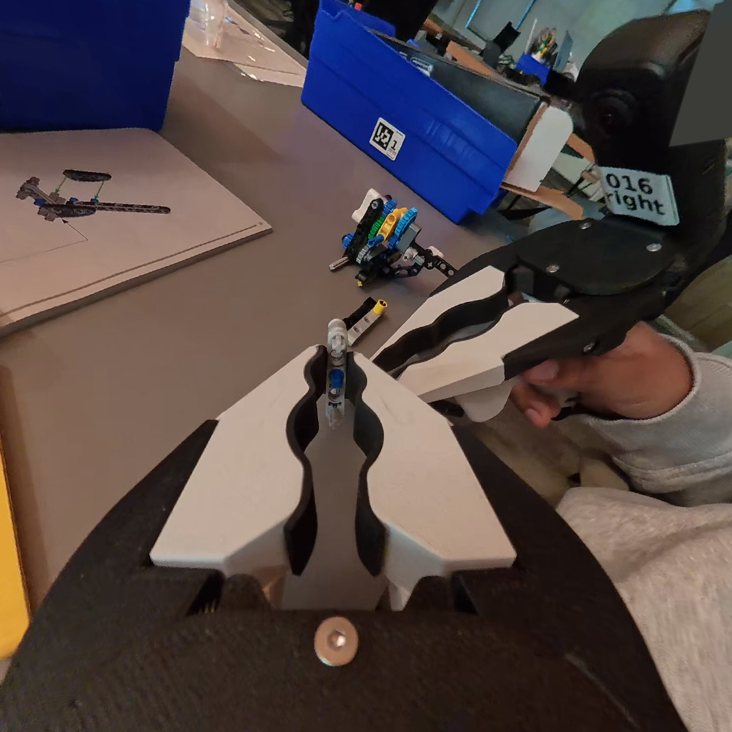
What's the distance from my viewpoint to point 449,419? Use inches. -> 9.8 in
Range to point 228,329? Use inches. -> 8.1 in
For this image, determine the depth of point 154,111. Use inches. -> 11.2 in
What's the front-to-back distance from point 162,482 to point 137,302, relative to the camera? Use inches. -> 4.5 in
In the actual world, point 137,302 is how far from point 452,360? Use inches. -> 6.4 in
